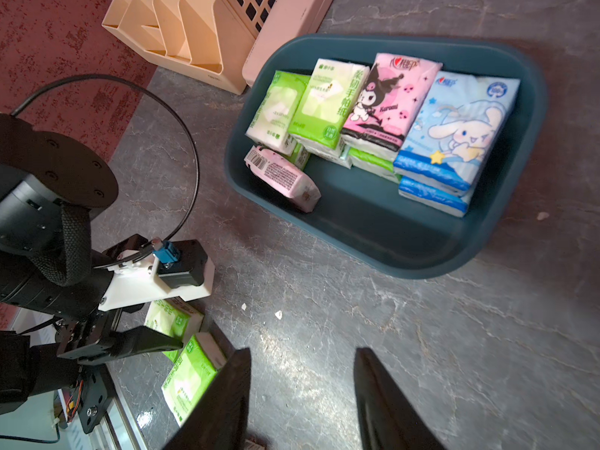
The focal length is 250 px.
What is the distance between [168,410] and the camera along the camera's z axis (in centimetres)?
31.8

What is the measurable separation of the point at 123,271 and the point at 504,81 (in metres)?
0.321

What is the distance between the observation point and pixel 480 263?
0.202 m

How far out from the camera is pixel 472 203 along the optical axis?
0.207m

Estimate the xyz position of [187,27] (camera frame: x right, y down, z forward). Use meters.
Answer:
(-0.158, -0.258, 0.348)

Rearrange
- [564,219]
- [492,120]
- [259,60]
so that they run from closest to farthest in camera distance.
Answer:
[492,120] → [564,219] → [259,60]

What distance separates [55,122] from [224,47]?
0.424 m

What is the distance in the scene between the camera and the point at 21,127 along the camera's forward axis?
15.6 centimetres

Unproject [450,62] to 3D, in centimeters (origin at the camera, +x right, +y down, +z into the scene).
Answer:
(11.5, -11.6, 19.1)

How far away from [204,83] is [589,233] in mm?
499

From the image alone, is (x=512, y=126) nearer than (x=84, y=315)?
Yes

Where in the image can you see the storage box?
[410,265]

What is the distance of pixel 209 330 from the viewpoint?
314 millimetres

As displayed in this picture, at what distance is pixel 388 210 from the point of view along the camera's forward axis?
239mm

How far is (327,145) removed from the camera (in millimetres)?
225

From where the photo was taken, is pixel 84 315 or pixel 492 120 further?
pixel 84 315

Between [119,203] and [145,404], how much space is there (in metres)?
0.325

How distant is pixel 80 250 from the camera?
0.573 feet
